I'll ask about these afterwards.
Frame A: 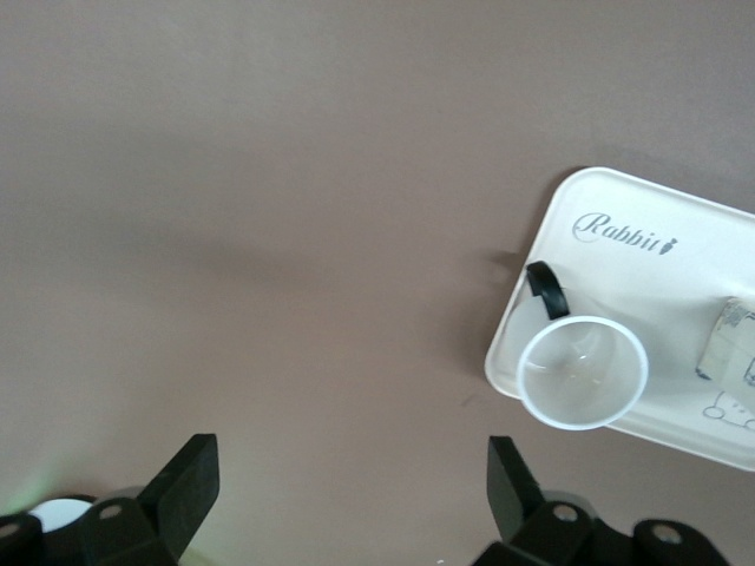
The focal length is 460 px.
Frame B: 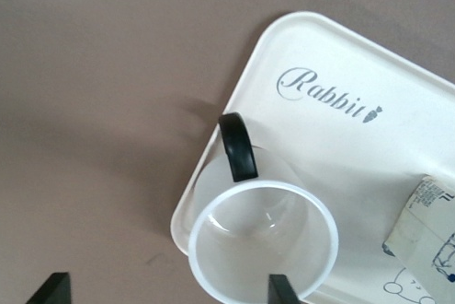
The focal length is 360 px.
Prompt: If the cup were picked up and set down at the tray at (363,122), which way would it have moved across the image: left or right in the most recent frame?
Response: right

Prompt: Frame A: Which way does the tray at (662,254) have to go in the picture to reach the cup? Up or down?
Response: down

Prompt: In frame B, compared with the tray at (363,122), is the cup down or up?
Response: down

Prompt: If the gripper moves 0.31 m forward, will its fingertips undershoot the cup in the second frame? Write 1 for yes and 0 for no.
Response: 0

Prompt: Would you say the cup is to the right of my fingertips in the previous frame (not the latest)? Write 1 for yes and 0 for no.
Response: 1

